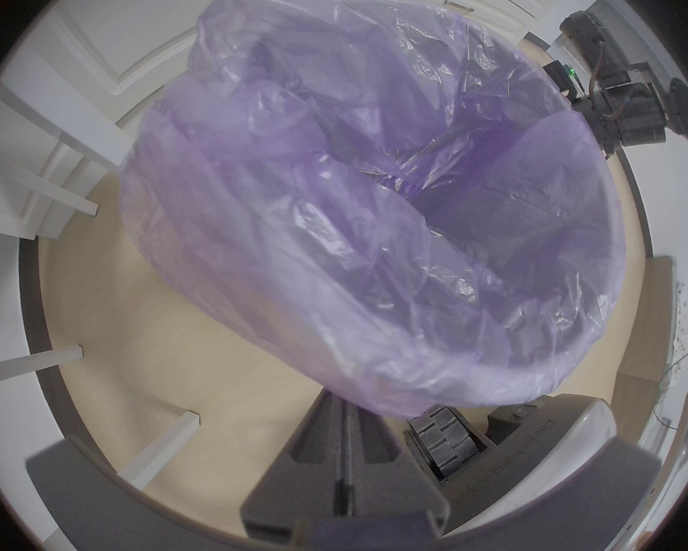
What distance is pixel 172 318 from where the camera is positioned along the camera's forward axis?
25.0 centimetres

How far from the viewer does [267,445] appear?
25.0 centimetres

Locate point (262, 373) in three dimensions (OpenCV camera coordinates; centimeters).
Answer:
(-11.9, 14.2, 26.0)

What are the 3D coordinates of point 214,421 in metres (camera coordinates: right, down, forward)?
(-0.216, 0.239, 0.245)

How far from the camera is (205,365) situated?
0.824 feet

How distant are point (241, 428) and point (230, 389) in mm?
74

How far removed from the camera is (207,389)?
24.8 cm

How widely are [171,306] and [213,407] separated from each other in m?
0.176

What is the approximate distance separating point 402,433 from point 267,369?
9.08 inches

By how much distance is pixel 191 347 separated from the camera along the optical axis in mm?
251

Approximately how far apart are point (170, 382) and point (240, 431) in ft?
0.474

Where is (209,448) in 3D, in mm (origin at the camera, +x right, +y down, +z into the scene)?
(-241, 307, 237)

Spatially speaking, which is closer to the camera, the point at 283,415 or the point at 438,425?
the point at 438,425

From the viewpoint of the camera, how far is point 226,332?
0.850 feet

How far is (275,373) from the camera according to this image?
0.262 metres

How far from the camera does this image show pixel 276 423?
0.255 metres

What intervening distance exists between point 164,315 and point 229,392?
16.1 centimetres

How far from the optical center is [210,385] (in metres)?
0.250

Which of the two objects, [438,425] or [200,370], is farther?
[200,370]

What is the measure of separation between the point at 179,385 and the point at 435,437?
1.279ft
